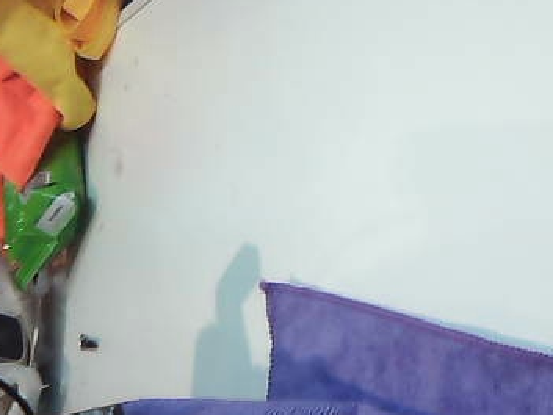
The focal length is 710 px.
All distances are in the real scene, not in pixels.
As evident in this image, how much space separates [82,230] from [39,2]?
23.5cm

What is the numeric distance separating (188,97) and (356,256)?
0.268 meters

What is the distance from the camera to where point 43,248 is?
0.779 metres

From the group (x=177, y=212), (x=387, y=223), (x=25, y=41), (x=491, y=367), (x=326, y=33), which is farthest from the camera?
(x=25, y=41)

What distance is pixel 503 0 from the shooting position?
27.0 centimetres

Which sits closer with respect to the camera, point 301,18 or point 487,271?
point 487,271

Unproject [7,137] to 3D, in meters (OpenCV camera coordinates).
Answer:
(-0.284, -0.073, 0.809)

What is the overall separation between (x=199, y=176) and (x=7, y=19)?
351 millimetres

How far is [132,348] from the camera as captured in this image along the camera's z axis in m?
0.610

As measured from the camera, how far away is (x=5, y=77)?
2.696 ft

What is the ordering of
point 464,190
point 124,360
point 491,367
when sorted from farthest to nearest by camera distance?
point 124,360 → point 464,190 → point 491,367

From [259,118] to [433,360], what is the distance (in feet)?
0.731

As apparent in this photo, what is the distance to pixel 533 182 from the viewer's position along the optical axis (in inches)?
9.65

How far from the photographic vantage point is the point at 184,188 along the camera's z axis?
21.48 inches

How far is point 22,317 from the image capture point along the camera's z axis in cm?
79.8

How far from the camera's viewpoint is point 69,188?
761 millimetres

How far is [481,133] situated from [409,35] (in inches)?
2.84

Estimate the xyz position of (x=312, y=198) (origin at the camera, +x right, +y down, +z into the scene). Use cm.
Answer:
(1.9, -0.5, 38.1)

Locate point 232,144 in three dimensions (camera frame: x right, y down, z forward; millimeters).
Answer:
(-28, -41, 480)

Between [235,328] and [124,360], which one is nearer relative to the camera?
[235,328]

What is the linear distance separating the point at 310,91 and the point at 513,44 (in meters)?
0.148

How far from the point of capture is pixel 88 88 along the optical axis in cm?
81.3

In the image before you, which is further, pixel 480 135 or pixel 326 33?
pixel 326 33
